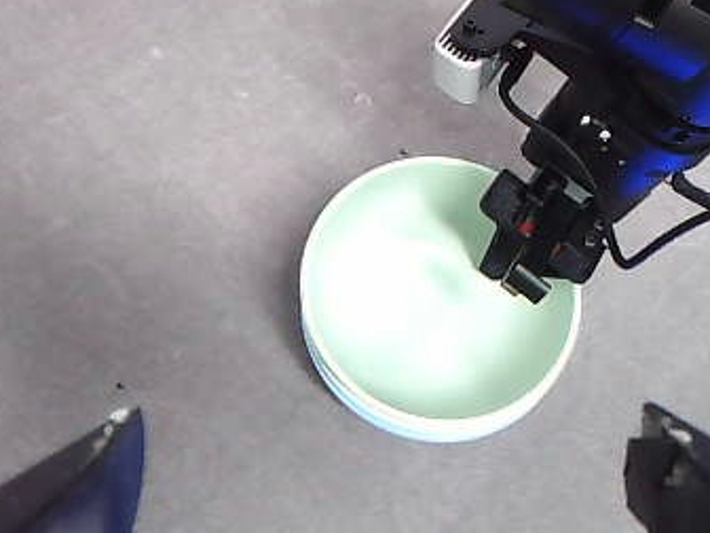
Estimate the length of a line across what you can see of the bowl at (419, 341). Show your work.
True size ≈ 15.0 cm
Opposite edges: (343, 188), (514, 419)
Size in pixels = √((514 - 343)² + (419 - 188)²) = 287 px
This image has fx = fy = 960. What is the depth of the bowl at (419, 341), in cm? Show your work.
Depth = focal length · true size / size in pixels = 960 · 15.0 / 287 = 50.2 cm
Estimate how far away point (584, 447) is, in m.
0.519
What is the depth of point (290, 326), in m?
0.534
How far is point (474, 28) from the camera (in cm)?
39.3
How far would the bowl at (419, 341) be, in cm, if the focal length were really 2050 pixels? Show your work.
Depth = focal length · true size / size in pixels = 2050 · 15.0 / 287 = 107.1 cm
